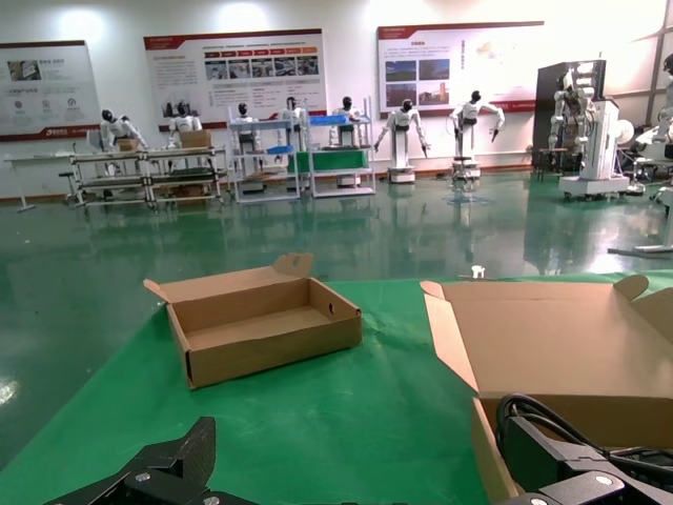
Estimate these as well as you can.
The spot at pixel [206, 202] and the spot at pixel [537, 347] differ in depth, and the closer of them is the spot at pixel [537, 347].
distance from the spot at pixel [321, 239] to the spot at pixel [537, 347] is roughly 10.3 feet
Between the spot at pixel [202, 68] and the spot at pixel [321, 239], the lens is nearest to the spot at pixel [321, 239].
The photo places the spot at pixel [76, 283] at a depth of 9.1 feet.
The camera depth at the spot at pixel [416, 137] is 18.9 feet.
